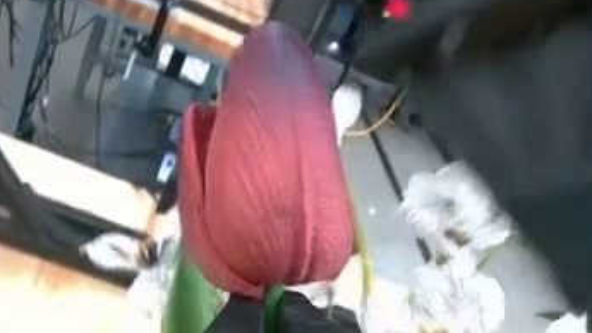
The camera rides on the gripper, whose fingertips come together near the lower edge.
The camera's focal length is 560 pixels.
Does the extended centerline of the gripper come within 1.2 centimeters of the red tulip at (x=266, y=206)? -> no
